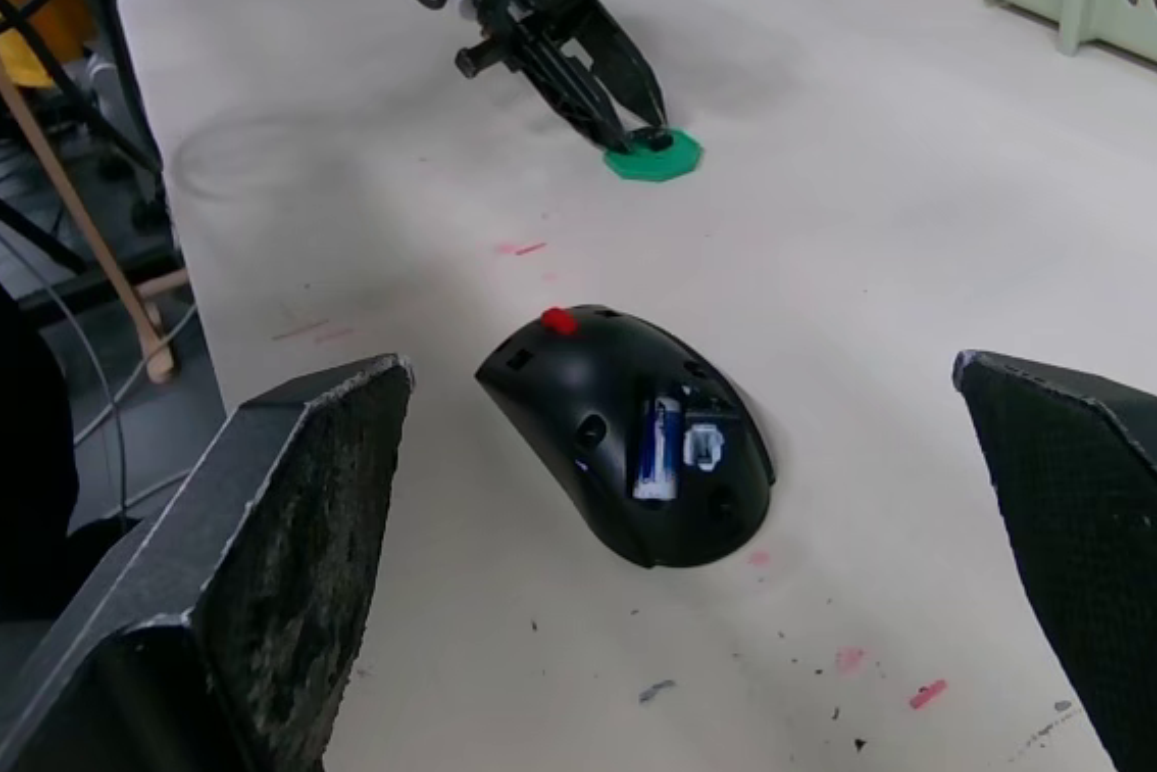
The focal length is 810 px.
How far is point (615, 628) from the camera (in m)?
0.21
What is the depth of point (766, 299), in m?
0.31
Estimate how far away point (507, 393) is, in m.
0.26
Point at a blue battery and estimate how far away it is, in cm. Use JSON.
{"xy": [662, 415], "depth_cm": 23.1}
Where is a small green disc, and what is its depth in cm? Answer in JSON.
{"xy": [643, 166], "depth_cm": 37.9}
